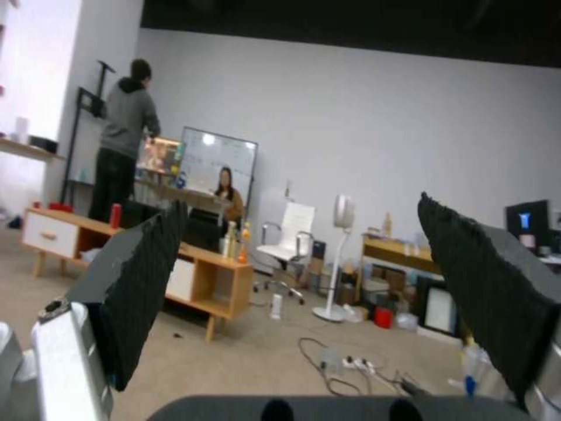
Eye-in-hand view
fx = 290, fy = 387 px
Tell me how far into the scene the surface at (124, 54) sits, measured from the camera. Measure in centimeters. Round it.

The surface at (124, 54) sits about 451 cm away.

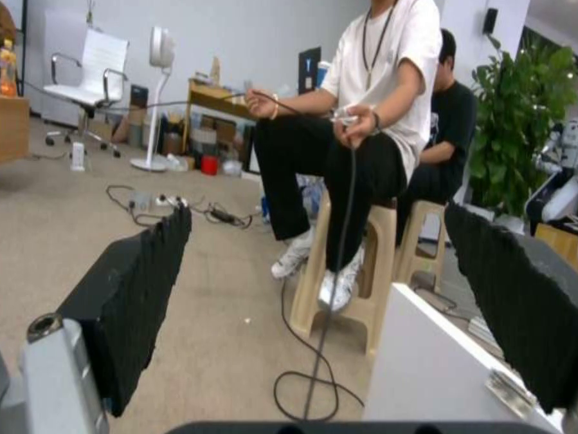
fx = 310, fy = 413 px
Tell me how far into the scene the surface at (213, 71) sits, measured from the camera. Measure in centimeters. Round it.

The surface at (213, 71) sits about 370 cm away.

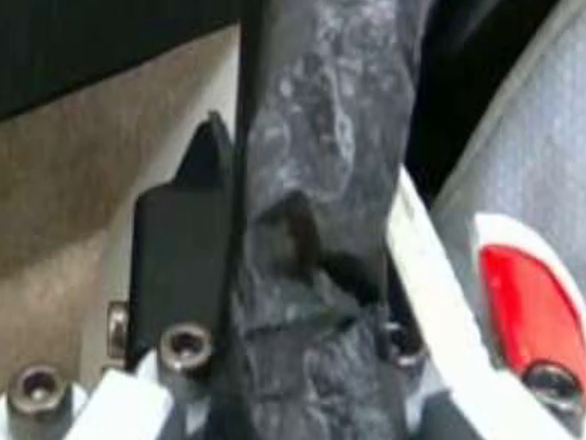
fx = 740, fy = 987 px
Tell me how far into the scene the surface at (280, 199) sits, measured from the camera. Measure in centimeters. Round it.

The surface at (280, 199) sits about 9 cm away.

